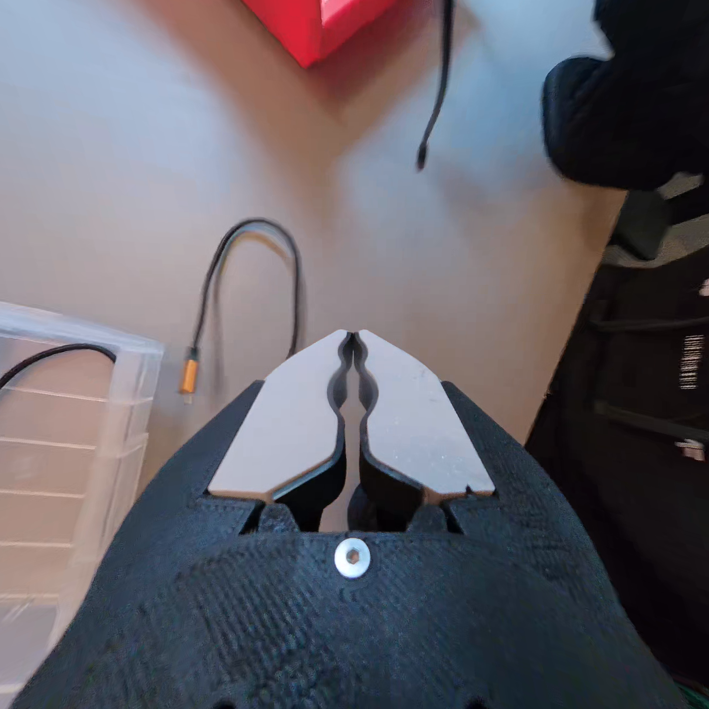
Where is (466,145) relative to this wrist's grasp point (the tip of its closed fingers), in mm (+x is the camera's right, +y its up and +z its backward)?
(111, 197, -148)

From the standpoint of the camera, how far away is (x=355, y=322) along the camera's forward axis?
0.866 ft

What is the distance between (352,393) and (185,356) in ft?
0.448

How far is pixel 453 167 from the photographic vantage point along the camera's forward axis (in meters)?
0.289

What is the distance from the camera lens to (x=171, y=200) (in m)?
0.230

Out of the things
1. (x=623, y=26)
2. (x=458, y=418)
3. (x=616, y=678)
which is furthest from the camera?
(x=623, y=26)

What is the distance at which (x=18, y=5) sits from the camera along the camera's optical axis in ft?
0.680

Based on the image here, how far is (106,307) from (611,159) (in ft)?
1.605

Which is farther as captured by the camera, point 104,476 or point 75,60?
point 75,60

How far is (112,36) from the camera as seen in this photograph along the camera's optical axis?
0.726ft

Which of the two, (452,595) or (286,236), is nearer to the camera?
(452,595)

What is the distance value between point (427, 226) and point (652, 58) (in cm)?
23.2

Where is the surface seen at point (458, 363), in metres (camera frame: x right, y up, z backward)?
(0.100, -0.009, -0.287)

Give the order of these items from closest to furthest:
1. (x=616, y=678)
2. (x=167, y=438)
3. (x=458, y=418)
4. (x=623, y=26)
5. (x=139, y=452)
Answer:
(x=616, y=678) < (x=458, y=418) < (x=139, y=452) < (x=167, y=438) < (x=623, y=26)

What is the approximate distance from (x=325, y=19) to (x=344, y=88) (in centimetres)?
5.9

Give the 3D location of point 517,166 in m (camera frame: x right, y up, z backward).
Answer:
(0.168, 0.194, -0.306)

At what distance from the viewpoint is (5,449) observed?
201 millimetres

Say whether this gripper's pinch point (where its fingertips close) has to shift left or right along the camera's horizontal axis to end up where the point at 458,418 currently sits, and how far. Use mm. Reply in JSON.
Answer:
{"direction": "right", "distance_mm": 29}

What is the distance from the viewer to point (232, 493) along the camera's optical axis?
63 millimetres

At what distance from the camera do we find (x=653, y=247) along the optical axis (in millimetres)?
424

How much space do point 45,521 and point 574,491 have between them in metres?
0.424

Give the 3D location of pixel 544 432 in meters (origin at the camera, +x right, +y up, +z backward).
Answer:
(0.196, -0.081, -0.308)

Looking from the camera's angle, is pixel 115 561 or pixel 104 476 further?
pixel 104 476

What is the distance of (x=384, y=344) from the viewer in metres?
0.114

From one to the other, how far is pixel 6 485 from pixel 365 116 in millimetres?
395

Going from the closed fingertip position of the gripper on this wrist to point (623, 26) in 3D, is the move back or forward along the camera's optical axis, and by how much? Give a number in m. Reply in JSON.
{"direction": "forward", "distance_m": 0.110}

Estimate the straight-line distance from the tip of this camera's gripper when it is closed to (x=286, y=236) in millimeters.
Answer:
150
